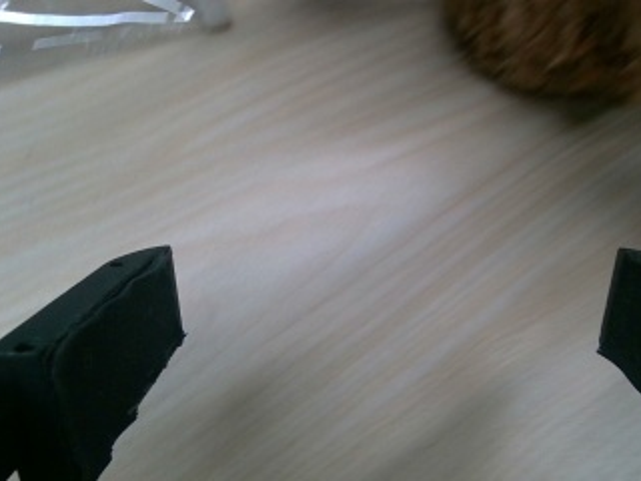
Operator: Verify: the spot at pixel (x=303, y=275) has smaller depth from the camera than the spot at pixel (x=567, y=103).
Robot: yes
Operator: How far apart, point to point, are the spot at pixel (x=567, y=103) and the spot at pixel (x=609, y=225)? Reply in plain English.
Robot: Roughly 56 mm.
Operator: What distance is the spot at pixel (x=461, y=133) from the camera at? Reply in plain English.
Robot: Maybe 157 mm.
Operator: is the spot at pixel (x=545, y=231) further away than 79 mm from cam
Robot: yes
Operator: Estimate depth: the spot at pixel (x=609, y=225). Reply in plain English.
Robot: The spot at pixel (x=609, y=225) sits about 138 mm away.
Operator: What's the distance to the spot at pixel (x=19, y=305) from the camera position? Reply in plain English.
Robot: Roughly 129 mm from the viewpoint.
